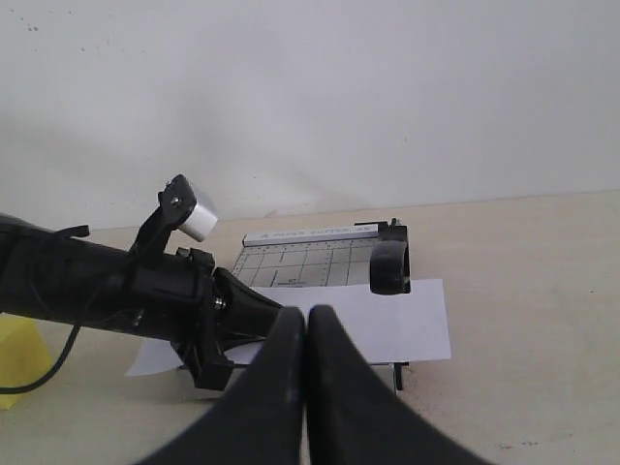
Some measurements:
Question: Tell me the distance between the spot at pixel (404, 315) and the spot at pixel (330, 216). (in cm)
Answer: roughly 31.2 cm

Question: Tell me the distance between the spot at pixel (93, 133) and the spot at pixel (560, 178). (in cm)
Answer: roughly 66.4 cm

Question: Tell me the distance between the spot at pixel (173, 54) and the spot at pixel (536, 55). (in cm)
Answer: roughly 45.7 cm

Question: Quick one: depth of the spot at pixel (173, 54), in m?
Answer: Roughly 0.648 m from the viewpoint.

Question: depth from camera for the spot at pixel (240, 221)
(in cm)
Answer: Its depth is about 73.8 cm.

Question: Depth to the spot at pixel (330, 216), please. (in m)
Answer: Maybe 0.697 m.

